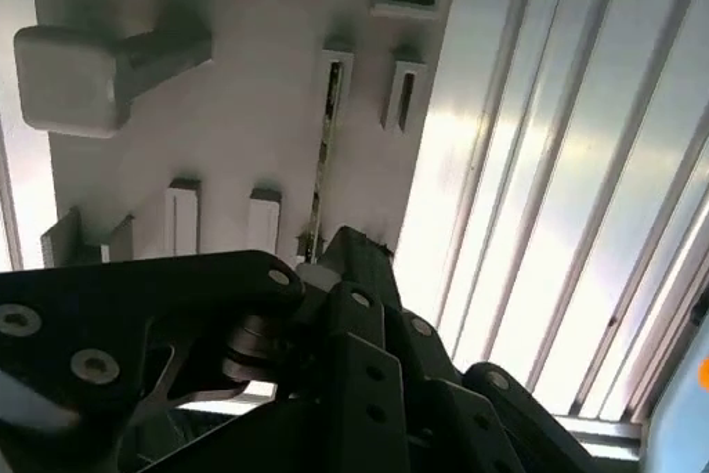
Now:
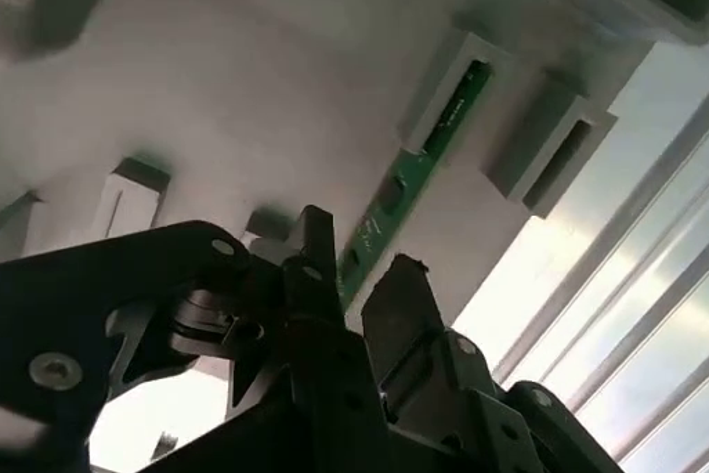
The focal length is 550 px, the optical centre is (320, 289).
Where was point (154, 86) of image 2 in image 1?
[177, 133]
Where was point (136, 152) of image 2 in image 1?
[180, 173]
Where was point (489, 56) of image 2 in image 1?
[338, 57]
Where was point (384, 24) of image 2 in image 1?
[288, 57]
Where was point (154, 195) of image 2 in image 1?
[193, 193]
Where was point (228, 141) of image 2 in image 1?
[226, 151]
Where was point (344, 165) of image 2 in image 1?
[295, 143]
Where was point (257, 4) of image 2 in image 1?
[217, 71]
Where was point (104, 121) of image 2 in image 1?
[156, 160]
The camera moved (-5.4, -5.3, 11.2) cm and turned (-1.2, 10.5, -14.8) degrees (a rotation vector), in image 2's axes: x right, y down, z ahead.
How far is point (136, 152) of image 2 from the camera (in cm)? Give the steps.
Match in image 1: (180, 173)
Lens distortion: small
Without the rotation = (180, 173) rotated by (1.2, -10.5, 14.8) degrees = (106, 106)
Parallax in y = 106 − 152 = -46 px
Pixels from centre = 106 − 289 = -183 px
Depth = (focal length × move down − pixels from centre × move ahead) ÷ parallax = (550 × (-5.3) − (-183) × 11.2) ÷ (-46) = (-2915 − (-2049.6)) ÷ (-46) = -865.4 ÷ (-46) = 18.8 cm
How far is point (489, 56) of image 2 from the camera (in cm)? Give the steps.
Match in image 1: (338, 57)
Lens distortion: small
Without the rotation = (338, 57) rotated by (1.2, -10.5, 14.8) degrees = (299, 43)
Parallax in x = 299 − 489 = -190 px
Pixels from centre = 299 − 320 = -21 px
Depth = (focal length × move right − pixels from centre × move ahead) ÷ parallax = (550 × (-5.4) − (-21) × 11.2) ÷ (-190) = (-2970 − (-235.2)) ÷ (-190) = -2734.8 ÷ (-190) = 14.4 cm
